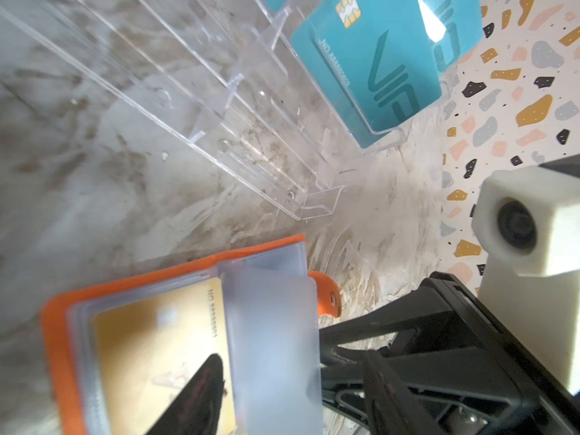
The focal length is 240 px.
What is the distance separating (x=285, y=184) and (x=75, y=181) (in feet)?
0.393

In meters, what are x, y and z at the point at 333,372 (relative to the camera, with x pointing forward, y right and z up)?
(0.108, 0.020, -0.066)

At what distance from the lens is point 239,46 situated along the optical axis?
15.6 centimetres

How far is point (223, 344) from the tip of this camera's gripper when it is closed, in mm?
57

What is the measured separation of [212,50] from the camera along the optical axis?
144 mm

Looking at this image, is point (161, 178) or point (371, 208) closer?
point (161, 178)

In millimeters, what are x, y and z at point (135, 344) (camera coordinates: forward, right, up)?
(104, -67, -51)

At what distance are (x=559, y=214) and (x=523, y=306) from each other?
56 mm

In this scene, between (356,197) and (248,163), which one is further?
(356,197)

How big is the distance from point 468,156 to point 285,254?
2.012 ft

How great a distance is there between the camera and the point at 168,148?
12.6 cm

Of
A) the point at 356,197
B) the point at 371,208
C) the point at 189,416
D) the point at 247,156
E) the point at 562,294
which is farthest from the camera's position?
the point at 371,208

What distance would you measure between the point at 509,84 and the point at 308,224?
627 mm

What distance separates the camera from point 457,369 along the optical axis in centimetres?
10.2

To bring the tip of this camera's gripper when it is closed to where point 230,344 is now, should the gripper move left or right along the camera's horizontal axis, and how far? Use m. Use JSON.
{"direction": "left", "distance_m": 0.034}

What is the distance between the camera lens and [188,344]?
0.390 ft

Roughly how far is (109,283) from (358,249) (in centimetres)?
22.6

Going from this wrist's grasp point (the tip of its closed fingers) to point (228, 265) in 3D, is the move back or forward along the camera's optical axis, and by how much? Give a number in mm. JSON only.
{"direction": "forward", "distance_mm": 46}

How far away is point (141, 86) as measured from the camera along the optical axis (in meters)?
0.117

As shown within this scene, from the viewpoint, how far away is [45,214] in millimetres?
94

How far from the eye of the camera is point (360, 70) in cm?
13.6

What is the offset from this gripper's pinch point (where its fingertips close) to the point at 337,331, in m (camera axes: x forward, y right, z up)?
(0.033, 0.025, -0.001)

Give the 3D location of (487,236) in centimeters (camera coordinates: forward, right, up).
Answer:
(10.3, 8.4, -0.8)

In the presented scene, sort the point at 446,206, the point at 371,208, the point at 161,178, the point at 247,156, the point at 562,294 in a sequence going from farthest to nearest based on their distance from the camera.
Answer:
the point at 446,206 → the point at 371,208 → the point at 247,156 → the point at 161,178 → the point at 562,294

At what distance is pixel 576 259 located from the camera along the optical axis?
3.14 inches

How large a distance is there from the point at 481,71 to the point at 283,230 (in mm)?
661

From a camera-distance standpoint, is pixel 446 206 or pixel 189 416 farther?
pixel 446 206
